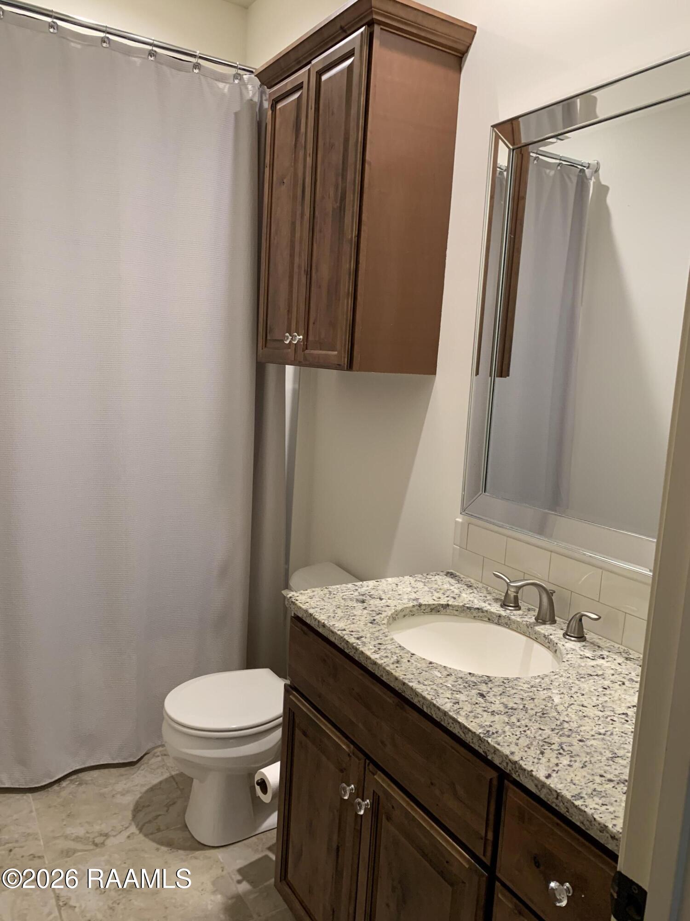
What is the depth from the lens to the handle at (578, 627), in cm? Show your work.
Edge pixels: (590, 612), (570, 640)
Real size across the line of sight ≈ 7.8 cm
Size in the image = √((590 − 570)² + (640 − 612)²) = 34 px
Focal length ≈ 690 px
Depth = focal length × real size ÷ size in the image = 690 × 7.8 ÷ 34 = 158.3 cm
